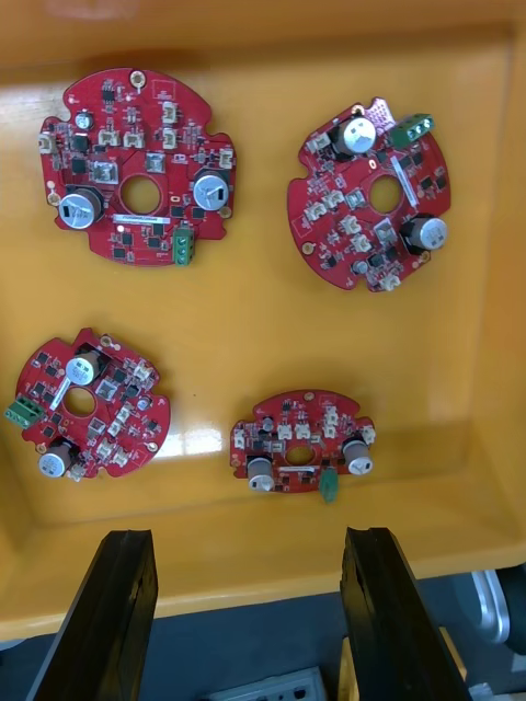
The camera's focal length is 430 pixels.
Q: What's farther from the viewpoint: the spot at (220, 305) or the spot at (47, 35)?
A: the spot at (220, 305)
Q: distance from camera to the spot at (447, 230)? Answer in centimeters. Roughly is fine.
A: 24 centimeters
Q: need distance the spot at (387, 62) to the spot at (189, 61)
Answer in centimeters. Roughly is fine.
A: 9 centimeters
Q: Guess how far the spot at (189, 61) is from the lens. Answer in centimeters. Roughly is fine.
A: 19 centimeters
